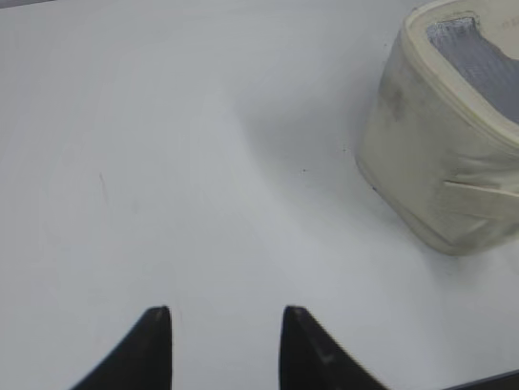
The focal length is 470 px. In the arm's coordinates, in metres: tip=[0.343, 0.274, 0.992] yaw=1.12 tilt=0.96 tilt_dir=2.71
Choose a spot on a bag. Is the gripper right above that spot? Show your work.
Bag: at (443, 143)
Going straight down, the gripper lands: below the image
Gap right in the image ≈ 0.150 m
Gap up in the image ≈ 0.185 m
Image right, in the arm's axes = (cos(yaw), sin(yaw)) = (cos(1.12), sin(1.12)) = (0.436, 0.900)
Image up, in the arm's axes = (-sin(yaw), cos(yaw)) = (-0.900, 0.436)
Move = gap right × image right + gap up × image up = 0.150 × (0.436, 0.900) + 0.185 × (-0.900, 0.436) = (-0.101, 0.216) m
New position = tip + move = (0.343, 0.274) + (-0.101, 0.216) = (0.242, 0.490) m
Length of the move = √((-0.101)² + 0.216²) = 0.238 m
Lined up (within 0.02 m)? 0.238 ≥ 0.02, so no
